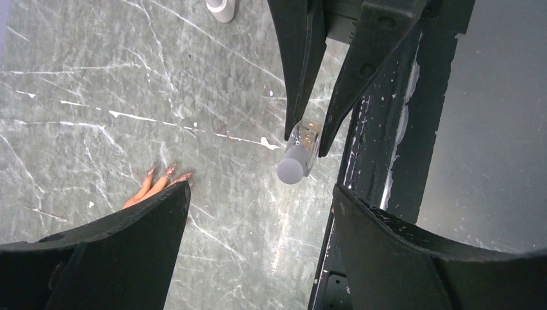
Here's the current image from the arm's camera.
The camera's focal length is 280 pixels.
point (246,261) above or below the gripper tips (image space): below
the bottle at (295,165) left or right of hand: right
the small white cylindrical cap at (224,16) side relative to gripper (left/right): left
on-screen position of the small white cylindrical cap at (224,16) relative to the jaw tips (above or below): above
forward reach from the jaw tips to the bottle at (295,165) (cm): 1.6
